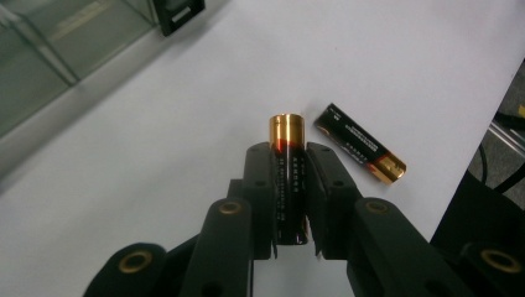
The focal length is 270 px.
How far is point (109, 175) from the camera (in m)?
0.114
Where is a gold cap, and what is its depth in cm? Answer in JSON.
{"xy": [286, 123], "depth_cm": 10.5}
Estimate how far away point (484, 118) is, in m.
0.175
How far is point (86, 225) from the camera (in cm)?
10.7
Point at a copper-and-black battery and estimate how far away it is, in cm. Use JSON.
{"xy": [334, 123], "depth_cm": 13.0}
